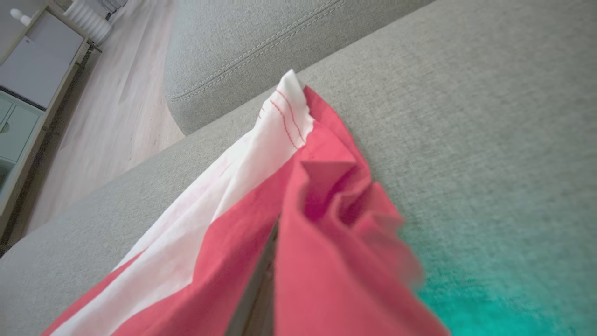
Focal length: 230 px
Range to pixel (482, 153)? 7.9 cm
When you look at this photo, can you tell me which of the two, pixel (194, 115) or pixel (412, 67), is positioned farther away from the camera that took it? pixel (194, 115)
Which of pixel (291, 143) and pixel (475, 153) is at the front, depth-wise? pixel (475, 153)
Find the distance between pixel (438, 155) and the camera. 8.6 cm
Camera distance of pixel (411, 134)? 9.4 cm
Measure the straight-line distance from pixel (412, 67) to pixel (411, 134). 4.0 cm
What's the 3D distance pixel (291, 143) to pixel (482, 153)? 7.8 cm
